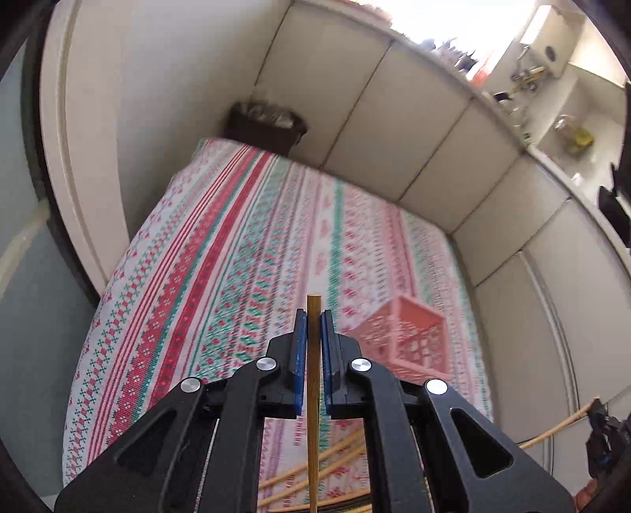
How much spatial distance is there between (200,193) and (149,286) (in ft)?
0.530

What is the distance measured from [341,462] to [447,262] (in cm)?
45.9

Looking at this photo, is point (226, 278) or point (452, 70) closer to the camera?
point (226, 278)

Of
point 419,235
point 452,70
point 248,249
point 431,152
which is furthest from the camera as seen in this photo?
point 431,152

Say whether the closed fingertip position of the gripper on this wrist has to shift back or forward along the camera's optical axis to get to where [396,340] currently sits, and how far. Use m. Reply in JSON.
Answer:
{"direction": "forward", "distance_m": 0.054}

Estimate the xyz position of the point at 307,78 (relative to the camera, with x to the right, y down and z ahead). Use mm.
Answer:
(-31, -662, 720)

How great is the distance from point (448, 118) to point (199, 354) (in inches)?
42.32

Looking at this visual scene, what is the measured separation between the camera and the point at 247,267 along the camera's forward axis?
283mm

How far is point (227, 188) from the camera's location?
0.348 meters

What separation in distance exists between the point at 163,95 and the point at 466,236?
52.04 inches

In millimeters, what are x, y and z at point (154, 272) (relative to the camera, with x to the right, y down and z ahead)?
(-174, 15, 222)

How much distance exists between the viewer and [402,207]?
1.119 metres

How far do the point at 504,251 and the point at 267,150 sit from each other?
3.349ft

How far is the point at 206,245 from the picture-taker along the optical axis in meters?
0.273

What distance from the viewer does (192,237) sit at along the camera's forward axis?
269 millimetres

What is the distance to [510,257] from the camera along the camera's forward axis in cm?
77.5

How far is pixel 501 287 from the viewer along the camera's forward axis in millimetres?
787

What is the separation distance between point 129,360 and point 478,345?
54.2cm

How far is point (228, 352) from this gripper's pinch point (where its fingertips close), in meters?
0.131

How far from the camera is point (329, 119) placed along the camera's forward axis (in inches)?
33.07

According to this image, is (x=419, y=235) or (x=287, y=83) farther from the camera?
(x=287, y=83)

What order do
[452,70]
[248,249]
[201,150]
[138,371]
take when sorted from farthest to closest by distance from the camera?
[452,70], [201,150], [248,249], [138,371]

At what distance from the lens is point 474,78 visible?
36.17 inches

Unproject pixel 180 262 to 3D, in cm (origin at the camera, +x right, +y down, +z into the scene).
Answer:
(-15.2, 0.4, 24.4)

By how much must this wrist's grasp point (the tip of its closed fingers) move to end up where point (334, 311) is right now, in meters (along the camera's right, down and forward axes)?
(0.024, 0.031, 0.167)

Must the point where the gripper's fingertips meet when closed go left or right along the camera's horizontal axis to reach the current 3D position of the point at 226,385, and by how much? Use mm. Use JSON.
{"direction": "left", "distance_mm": 28}

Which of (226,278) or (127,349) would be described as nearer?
(127,349)
